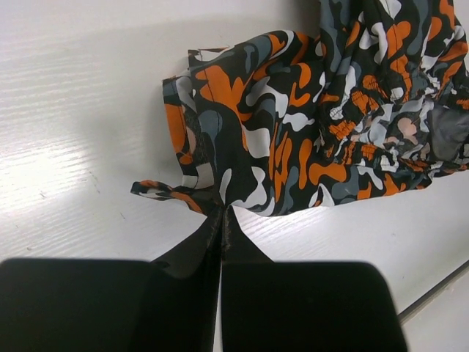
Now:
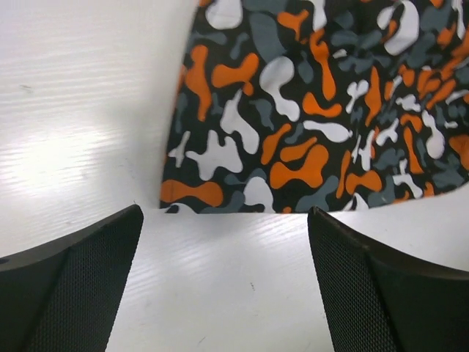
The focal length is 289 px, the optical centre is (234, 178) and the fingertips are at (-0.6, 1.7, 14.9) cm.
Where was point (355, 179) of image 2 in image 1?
[319, 168]
